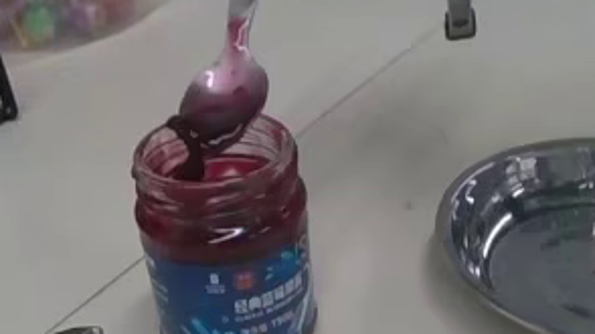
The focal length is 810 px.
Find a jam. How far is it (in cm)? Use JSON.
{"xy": [225, 235], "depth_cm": 24.5}
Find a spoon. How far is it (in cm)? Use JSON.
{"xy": [225, 98], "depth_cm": 25.5}
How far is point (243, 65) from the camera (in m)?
0.255
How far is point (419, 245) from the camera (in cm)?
33.8
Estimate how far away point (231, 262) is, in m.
0.251
